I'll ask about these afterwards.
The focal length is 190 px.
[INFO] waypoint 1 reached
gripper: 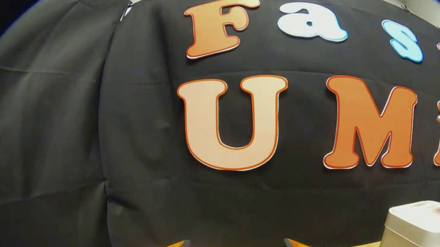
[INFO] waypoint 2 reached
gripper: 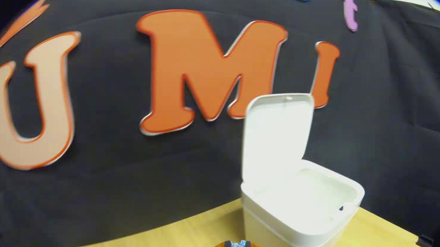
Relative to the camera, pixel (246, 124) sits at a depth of 32.0 cm.
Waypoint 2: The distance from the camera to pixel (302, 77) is 57.5 cm.
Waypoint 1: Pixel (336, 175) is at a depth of 46.5 cm.
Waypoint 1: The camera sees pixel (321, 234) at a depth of 46.6 cm.
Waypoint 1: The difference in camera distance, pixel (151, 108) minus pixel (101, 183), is 14.1 cm.
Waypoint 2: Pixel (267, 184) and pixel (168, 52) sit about 37.7 cm from each other.
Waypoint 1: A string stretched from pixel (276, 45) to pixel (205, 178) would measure 52.2 cm.
